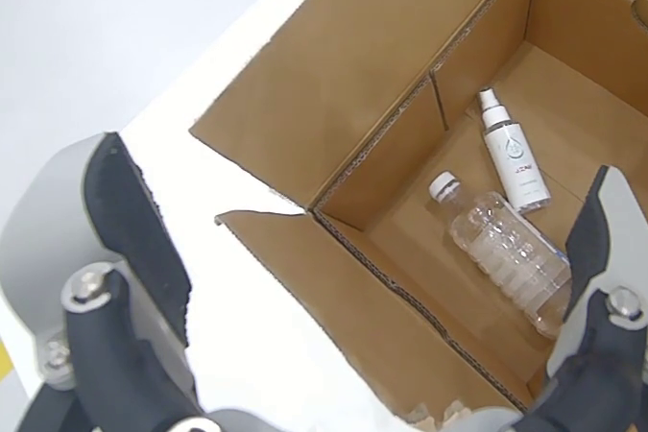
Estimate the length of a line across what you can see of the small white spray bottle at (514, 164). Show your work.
Physical span: about 13.6 cm
Opposite edges: (482, 90), (534, 210)
Span in the image = sqrt((534 - 482)^2 + (210 - 90)^2) = 131 px
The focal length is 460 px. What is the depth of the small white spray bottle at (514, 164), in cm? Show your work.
Depth = focal length * physical span / span in the image = 460 * 13.6 / 131 = 47.8 cm
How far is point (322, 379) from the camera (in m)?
0.48
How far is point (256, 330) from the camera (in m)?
0.51
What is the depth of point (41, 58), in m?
1.57
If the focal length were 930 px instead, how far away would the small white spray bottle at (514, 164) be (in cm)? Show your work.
Depth = focal length * physical span / span in the image = 930 * 13.6 / 131 = 96.5 cm
